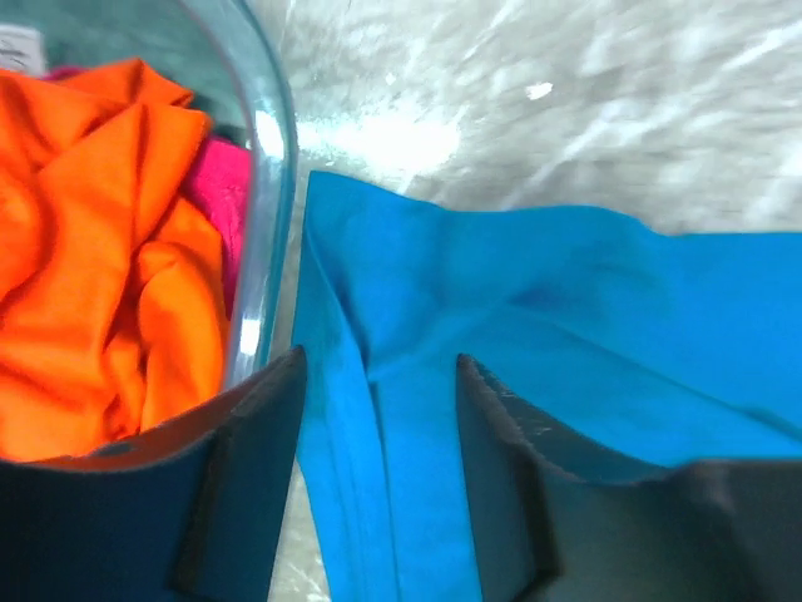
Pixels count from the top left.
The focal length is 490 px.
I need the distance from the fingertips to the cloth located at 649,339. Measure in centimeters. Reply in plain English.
About 15.7 centimetres.
